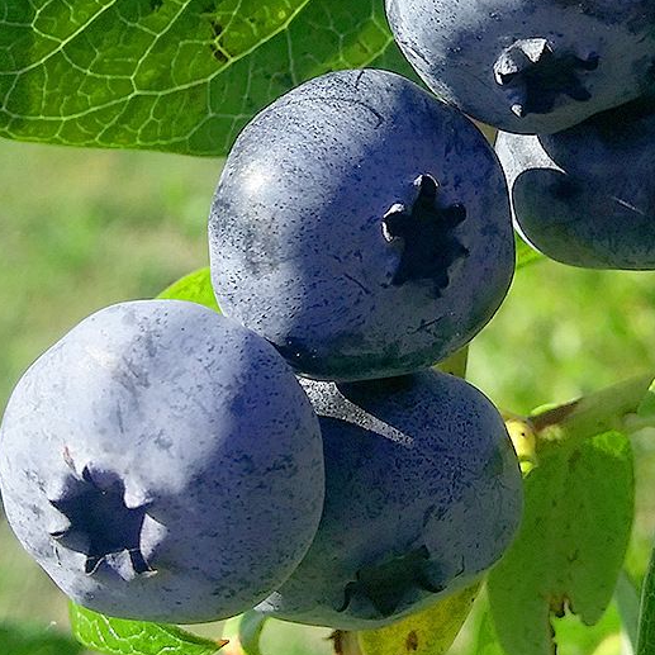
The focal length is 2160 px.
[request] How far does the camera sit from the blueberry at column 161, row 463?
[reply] 4 inches
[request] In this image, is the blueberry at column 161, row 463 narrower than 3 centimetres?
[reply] Yes
